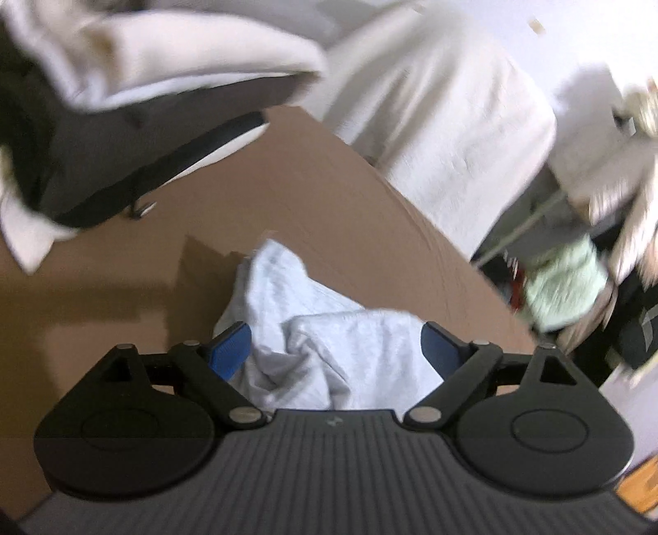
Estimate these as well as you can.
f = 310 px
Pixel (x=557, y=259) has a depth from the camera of 102.4 cm.
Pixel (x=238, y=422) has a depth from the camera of 6.1 cm.
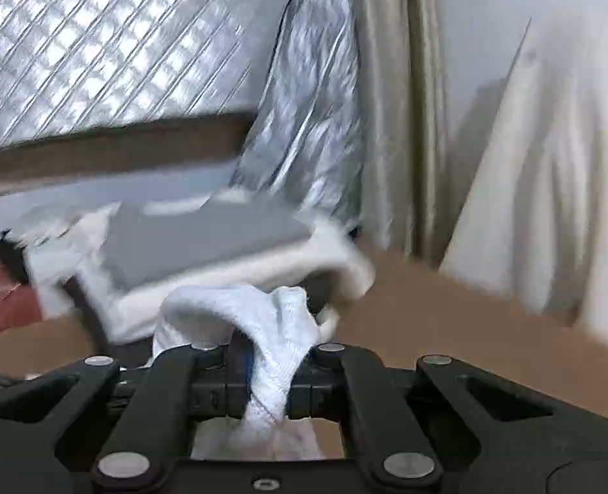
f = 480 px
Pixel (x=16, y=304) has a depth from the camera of 76.1 cm.
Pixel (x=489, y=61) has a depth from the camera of 119.6 cm.
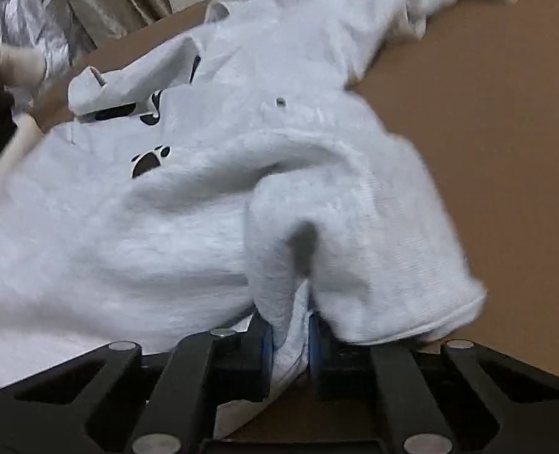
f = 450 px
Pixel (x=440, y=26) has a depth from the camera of 26.5 cm.
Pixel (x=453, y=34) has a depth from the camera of 25.2 cm.
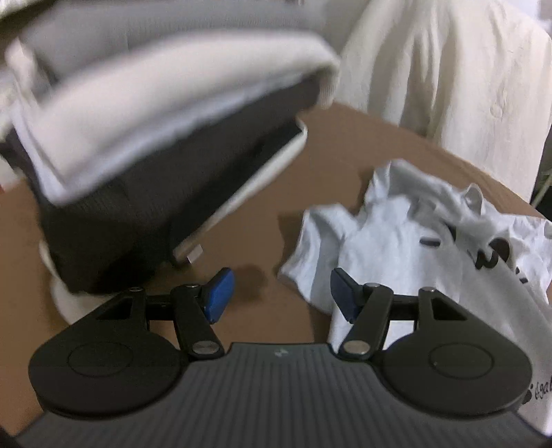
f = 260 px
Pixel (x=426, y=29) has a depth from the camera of 48.4 cm.
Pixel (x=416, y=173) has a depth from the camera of 31.2 cm.
